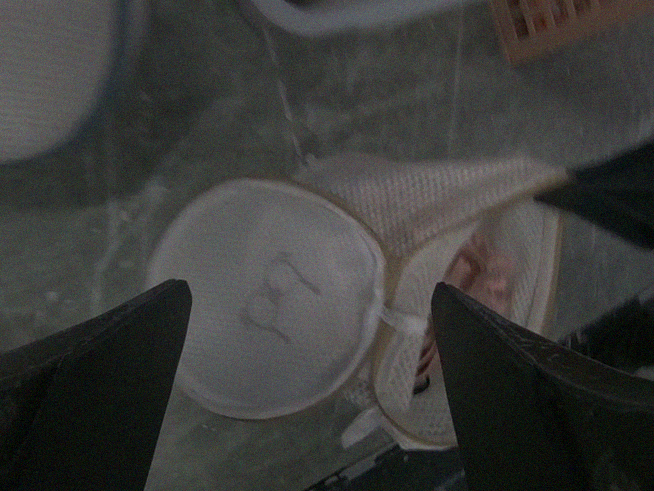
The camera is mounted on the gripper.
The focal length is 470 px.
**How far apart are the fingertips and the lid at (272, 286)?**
0.141 m

